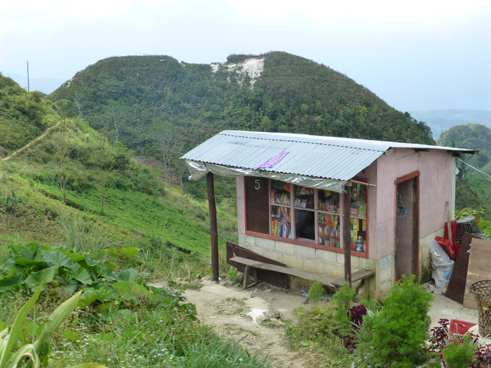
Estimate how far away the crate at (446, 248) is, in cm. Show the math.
Edges: (436, 236), (454, 259)
Real size ≈ 48.4 cm
Size in the image = √((454 − 436)² + (259 − 236)²) = 29 px
Focal length ≈ 880 px
Depth = focal length × real size ÷ size in the image = 880 × 48.4 ÷ 29 = 1468.7 cm
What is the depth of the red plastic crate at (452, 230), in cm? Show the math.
Edges: (452, 220), (453, 246)
Real size ≈ 43.2 cm
Size in the image = √((453 − 452)² + (246 − 220)²) = 26 px
Depth = focal length × real size ÷ size in the image = 880 × 43.2 ÷ 26 = 1462.2 cm
